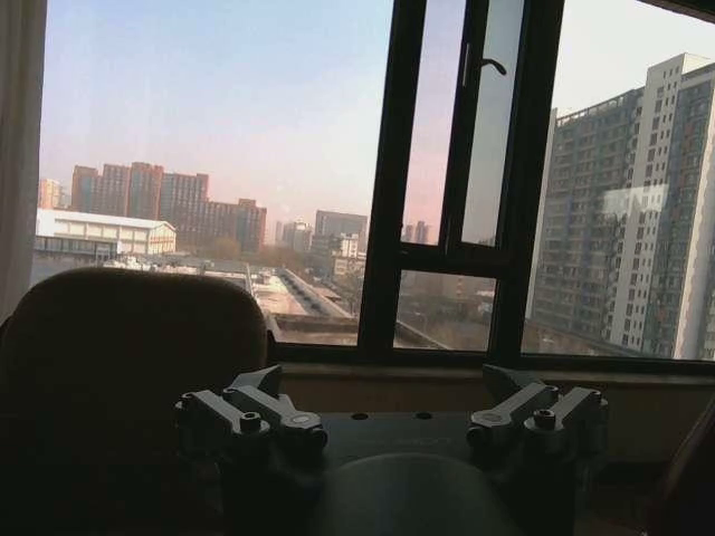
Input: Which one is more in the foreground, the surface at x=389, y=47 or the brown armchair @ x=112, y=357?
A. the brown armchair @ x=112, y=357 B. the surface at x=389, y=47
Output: A.
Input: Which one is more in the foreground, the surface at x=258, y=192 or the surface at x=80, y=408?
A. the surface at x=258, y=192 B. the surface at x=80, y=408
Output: B.
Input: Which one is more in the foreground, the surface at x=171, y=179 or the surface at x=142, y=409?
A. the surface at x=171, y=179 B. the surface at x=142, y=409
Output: B.
